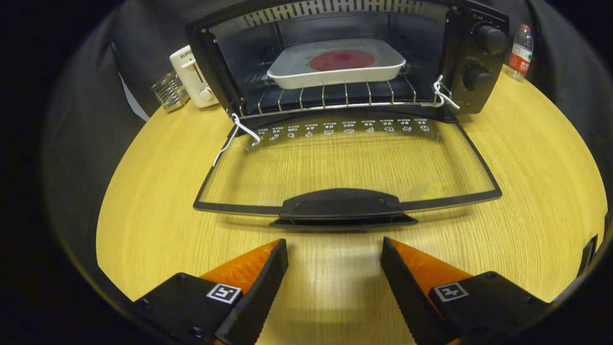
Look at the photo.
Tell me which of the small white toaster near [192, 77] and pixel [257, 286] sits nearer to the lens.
pixel [257, 286]
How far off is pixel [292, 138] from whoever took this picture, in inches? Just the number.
8.3
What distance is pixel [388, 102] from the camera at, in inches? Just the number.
6.5
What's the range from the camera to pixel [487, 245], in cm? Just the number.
10.6
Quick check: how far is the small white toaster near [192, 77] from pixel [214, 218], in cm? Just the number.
25.0
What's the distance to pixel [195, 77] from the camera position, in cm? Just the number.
24.0
